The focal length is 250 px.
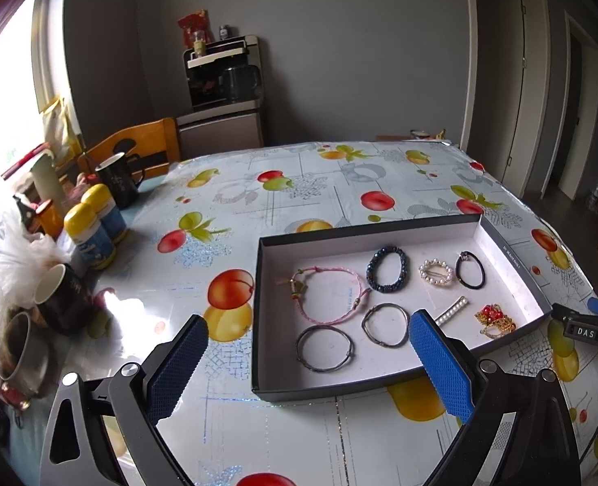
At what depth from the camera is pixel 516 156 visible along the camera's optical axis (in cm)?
154.7

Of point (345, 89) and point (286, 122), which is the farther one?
point (286, 122)

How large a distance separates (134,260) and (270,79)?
1.225 m

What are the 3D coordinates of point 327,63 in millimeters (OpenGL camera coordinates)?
(139, 967, -1093)

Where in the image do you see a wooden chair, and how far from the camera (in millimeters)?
(147, 144), 625 millimeters

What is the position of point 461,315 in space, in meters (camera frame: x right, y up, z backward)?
(0.166, -0.075, -0.212)

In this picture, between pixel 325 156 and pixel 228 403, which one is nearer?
pixel 228 403

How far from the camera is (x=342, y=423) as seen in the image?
0.524 feet

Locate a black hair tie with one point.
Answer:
[470,270]

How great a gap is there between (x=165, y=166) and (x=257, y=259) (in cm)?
56.0

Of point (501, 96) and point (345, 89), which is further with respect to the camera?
point (501, 96)

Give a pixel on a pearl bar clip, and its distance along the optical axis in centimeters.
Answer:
(452, 311), 21.6 centimeters

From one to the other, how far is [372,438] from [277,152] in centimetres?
57.9

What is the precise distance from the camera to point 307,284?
0.886 ft

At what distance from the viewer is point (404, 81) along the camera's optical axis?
113.7 centimetres

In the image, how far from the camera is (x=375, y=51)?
1030mm

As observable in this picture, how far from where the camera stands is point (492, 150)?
1.688 meters

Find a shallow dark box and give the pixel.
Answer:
[265, 262]

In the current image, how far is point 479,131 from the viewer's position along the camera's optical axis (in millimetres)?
1565

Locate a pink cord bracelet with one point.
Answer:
[330,294]

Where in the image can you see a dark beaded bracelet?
(388,268)

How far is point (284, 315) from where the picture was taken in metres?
0.244

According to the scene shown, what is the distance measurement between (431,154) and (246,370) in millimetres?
595
